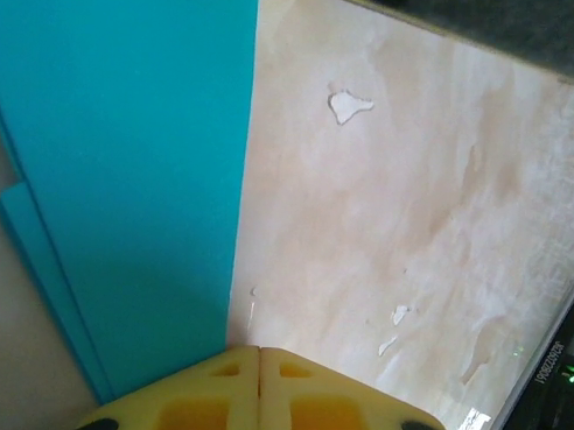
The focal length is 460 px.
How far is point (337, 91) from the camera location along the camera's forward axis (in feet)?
0.318

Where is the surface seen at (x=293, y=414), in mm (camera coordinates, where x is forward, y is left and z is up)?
(73, -1, -31)

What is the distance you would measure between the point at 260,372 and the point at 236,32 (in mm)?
58

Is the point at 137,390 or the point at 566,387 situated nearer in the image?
the point at 137,390

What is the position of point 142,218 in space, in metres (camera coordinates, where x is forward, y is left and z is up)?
(0.067, 0.022, -0.001)

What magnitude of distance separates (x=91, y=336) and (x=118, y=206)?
0.064 ft

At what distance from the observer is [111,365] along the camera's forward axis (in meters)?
0.069

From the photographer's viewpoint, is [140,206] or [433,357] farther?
[433,357]

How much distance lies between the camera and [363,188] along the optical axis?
0.113 meters

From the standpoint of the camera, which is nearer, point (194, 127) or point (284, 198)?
point (194, 127)

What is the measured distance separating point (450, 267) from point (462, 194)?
0.088 ft

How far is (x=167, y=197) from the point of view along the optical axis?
0.070 m

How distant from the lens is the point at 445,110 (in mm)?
135

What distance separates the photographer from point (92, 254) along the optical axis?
63 mm

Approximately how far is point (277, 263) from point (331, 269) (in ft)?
0.066

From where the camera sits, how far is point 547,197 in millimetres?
244

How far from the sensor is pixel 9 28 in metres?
0.049

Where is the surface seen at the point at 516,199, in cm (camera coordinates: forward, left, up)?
(20.4, -9.9, 0.7)

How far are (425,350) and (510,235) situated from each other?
0.254ft

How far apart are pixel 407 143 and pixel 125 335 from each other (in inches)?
3.43

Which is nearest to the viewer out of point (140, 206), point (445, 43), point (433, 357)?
point (140, 206)

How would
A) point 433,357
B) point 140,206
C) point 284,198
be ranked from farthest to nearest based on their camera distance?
1. point 433,357
2. point 284,198
3. point 140,206

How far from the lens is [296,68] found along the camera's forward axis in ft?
0.283
